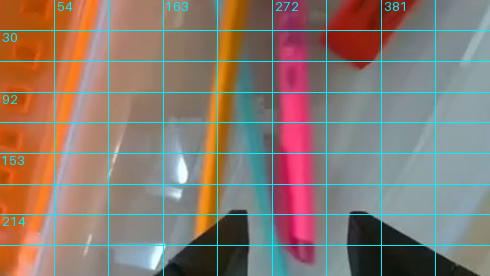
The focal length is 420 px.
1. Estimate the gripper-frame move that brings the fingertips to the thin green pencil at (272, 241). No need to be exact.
left: 1 cm, then down: 4 cm, then forward: 7 cm
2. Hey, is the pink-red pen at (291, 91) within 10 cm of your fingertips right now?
yes
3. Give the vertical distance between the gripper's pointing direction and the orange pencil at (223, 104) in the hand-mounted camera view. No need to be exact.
up: 2 cm
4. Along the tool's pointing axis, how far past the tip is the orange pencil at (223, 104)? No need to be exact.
around 5 cm
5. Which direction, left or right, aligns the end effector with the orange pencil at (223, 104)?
left
